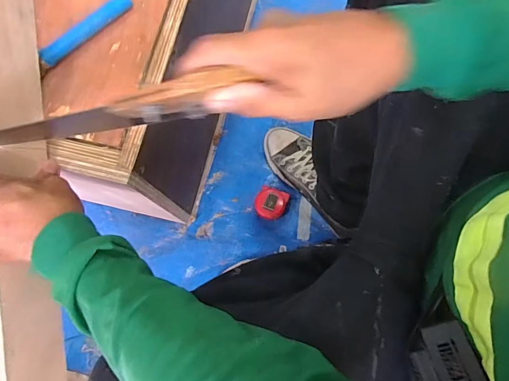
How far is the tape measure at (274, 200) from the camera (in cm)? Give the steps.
Opposite edges: (255, 197), (287, 209)
Real size ≈ 7.0 cm
Apparent size = √((287 - 255)² + (209 - 197)²) = 34 px
Focal length ≈ 370 px
Depth = focal length × real size / apparent size = 370 × 7.0 / 34 = 76.2 cm
